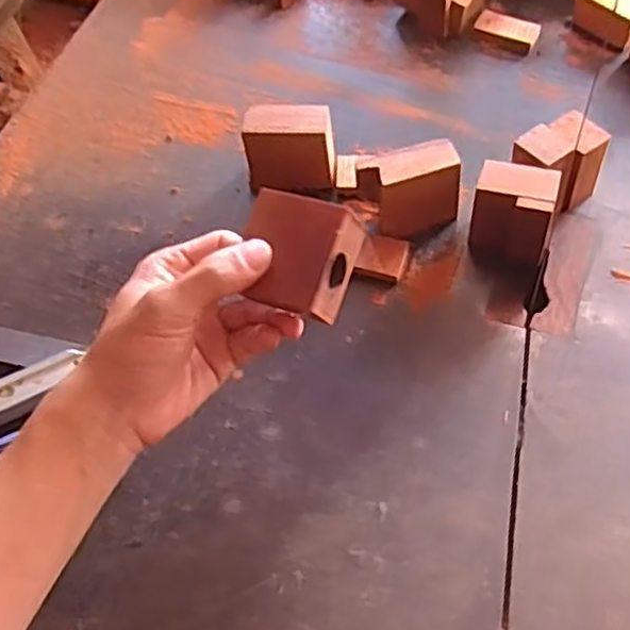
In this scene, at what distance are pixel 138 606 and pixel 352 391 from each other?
18.5 cm

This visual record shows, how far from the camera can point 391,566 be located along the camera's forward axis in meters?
0.395

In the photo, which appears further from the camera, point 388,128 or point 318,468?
point 388,128

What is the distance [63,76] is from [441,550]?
51.8 cm

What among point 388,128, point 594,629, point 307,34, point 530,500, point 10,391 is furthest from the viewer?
point 307,34

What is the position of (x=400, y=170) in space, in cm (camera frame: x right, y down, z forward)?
(6.1, -9.6, 49.9)

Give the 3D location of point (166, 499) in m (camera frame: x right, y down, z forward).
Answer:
(-0.091, 0.116, 0.437)

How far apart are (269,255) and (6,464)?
0.555 feet

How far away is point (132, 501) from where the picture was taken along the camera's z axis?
1.435 feet

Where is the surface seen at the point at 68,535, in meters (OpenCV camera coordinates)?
(-0.129, 0.118, 0.376)

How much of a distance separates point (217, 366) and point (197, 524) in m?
0.097

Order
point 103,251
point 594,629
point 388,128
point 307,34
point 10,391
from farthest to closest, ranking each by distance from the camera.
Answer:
point 307,34, point 388,128, point 103,251, point 10,391, point 594,629

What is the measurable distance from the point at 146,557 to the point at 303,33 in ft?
1.581

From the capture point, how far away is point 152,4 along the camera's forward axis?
0.718 m

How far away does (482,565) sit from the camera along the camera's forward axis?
0.390m

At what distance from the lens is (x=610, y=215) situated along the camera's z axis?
52.7 centimetres

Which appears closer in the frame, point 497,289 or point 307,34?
point 497,289

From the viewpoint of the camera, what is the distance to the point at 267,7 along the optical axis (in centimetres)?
70.3

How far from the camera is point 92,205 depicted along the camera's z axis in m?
0.578

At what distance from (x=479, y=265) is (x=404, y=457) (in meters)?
0.160

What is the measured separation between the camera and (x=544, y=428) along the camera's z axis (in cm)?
43.4

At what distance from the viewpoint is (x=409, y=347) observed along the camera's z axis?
481 mm

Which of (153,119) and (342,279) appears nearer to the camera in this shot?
(342,279)
